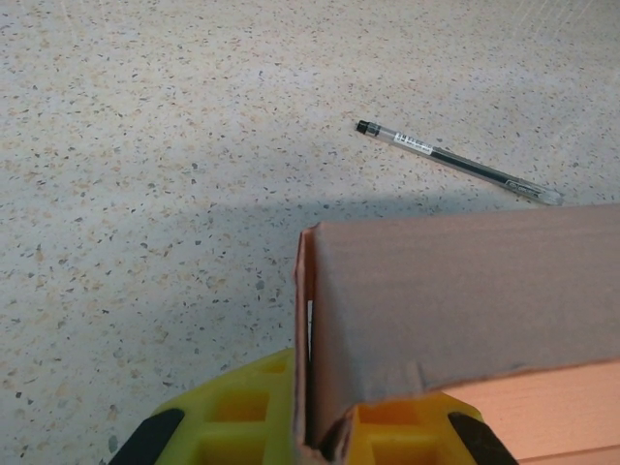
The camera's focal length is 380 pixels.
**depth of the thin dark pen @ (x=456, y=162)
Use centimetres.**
25.1 centimetres.

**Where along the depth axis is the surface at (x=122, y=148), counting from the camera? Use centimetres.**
21.7 centimetres.

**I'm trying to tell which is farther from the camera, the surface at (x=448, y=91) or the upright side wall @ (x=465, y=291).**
The surface at (x=448, y=91).

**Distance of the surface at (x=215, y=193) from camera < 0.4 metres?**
Yes.

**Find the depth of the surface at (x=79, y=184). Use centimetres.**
19.9 centimetres.

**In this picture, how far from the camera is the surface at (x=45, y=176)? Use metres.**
0.197 metres.

